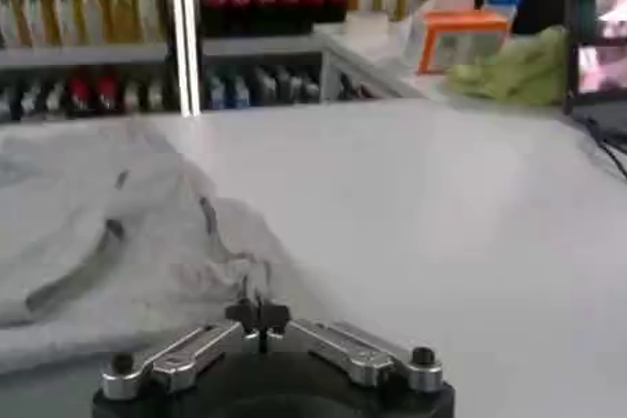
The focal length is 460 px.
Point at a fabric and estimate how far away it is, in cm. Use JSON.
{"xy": [28, 258], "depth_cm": 31.1}
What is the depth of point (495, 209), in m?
0.417
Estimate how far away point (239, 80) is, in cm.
147.5
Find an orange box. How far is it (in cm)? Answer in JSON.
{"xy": [455, 36], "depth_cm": 77.0}
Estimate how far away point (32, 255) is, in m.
0.315
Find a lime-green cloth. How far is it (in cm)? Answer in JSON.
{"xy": [519, 76], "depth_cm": 66.3}
